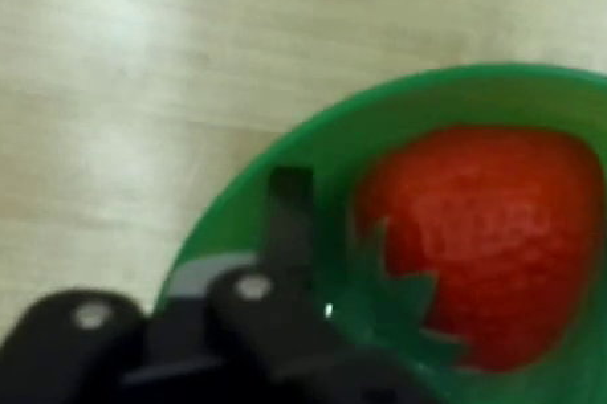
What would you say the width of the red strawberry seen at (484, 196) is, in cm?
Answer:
Roughly 3.7 centimeters.
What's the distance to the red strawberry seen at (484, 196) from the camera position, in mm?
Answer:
Roughly 169 millimeters.
